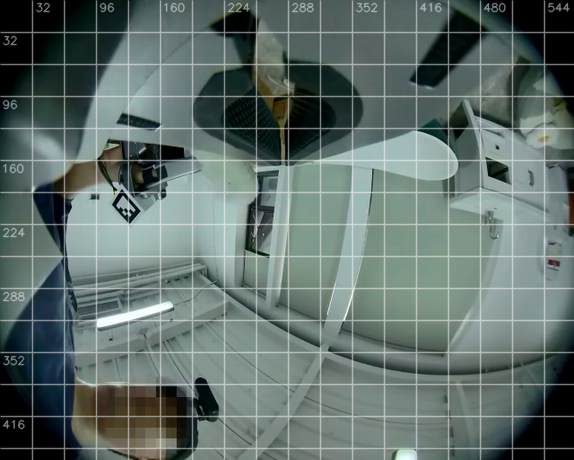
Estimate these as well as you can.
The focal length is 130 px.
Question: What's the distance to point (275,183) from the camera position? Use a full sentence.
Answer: Judging by eye, point (275,183) is 2.12 m from the camera.

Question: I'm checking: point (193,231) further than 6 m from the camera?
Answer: Nope.

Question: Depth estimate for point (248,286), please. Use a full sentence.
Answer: The estimated depth of point (248,286) from the camera is 2.31 m.

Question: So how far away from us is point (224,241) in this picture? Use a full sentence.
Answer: Judging by eye, point (224,241) is 2.32 m from the camera.

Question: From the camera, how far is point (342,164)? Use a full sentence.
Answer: Point (342,164) appears at a camera distance of 1.22 m.

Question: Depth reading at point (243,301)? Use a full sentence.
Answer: The camera depth at point (243,301) is 2.11 m.

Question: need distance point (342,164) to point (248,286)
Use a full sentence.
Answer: The distance from point (342,164) to point (248,286) is 2.36 m.

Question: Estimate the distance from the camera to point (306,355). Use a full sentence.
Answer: Point (306,355) has a depth from the camera of 1.30 m.

